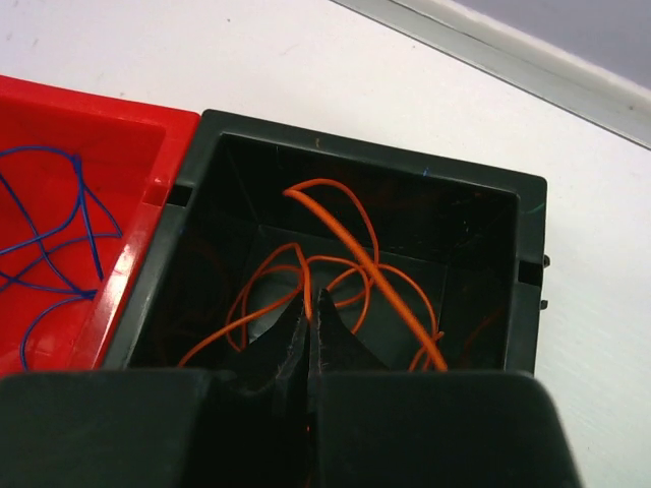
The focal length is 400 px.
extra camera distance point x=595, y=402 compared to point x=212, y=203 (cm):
3.6
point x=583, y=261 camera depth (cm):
20.0
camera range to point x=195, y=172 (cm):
13.1
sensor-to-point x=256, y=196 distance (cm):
17.1
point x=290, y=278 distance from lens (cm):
19.5
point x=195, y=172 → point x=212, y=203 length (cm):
1.4
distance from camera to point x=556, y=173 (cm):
21.7
